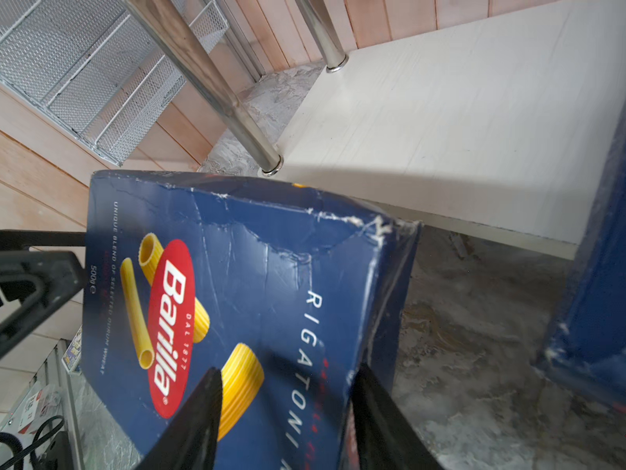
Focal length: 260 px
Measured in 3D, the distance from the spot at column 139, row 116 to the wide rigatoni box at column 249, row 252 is 458 mm.
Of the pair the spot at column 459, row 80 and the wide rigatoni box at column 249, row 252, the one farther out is the spot at column 459, row 80.
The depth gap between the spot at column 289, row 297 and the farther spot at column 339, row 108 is 213 mm.
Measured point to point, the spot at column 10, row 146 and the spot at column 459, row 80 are 645 mm apart.
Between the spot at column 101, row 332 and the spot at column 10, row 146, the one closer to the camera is the spot at column 101, row 332.
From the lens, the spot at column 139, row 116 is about 409 mm away.
